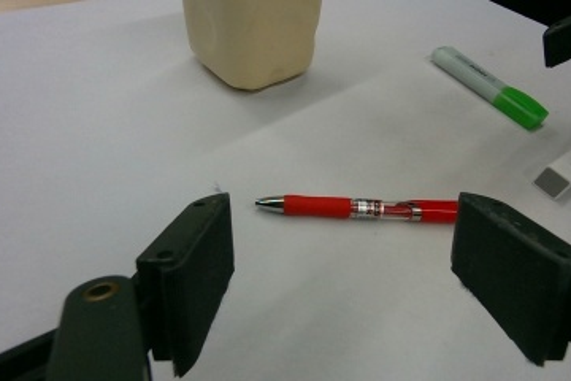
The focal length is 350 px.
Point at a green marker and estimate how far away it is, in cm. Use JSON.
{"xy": [508, 99], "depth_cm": 29.9}
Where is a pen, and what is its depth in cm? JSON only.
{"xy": [421, 210], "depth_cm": 20.6}
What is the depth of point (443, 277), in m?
0.19
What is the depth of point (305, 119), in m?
0.26
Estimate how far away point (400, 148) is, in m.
0.26
